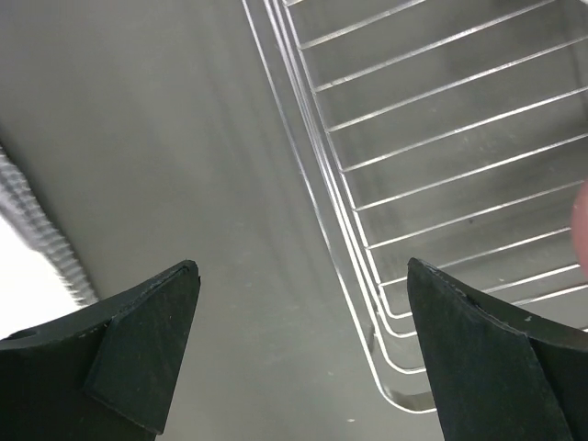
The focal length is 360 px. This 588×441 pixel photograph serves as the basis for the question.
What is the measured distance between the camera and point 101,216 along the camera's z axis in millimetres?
308

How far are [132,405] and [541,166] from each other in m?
0.30

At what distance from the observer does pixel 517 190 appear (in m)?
0.27

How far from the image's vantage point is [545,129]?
26.0 centimetres

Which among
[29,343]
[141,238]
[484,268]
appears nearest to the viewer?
[29,343]

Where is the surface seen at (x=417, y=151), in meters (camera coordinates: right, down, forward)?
(0.090, -0.053, 0.272)

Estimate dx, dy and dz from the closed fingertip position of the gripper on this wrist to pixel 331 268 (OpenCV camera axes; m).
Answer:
(0.026, 0.020, 0.148)

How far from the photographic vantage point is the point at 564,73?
0.827 feet

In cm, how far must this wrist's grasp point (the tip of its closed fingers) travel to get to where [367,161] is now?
15.3

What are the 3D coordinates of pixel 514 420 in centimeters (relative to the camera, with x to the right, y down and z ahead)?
(4.5, 4.1, 7.3)

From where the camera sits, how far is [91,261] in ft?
1.04

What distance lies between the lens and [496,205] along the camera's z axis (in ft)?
0.90

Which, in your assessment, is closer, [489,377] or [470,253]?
[489,377]

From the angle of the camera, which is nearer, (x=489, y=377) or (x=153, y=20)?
(x=489, y=377)

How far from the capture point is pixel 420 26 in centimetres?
25.6

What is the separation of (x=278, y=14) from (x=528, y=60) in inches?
7.20

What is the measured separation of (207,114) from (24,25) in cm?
16.3

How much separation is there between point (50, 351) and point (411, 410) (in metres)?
0.32

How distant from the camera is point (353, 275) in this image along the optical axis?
0.971 ft

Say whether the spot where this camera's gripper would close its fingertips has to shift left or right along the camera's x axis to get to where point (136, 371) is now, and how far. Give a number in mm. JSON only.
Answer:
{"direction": "left", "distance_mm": 45}

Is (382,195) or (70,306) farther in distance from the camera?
(70,306)

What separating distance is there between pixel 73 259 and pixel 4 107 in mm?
139

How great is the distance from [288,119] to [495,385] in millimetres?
235

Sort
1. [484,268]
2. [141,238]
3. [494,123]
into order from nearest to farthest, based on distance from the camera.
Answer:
[494,123] < [484,268] < [141,238]

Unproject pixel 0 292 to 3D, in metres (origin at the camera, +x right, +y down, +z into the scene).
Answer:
(-0.268, 0.064, 0.318)

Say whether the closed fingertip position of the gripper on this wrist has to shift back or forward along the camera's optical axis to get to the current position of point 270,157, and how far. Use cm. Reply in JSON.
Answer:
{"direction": "forward", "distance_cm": 13.5}

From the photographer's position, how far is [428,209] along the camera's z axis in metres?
0.28
